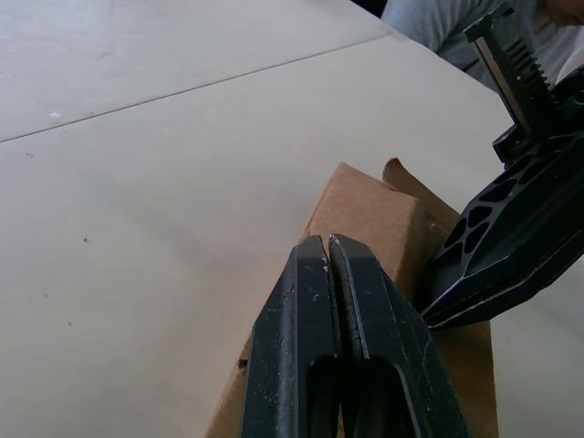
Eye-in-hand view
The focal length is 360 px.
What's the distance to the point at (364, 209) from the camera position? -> ~12.6 cm
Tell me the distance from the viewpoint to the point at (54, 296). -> ~13.3 cm
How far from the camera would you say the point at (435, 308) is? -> ~10.6 cm
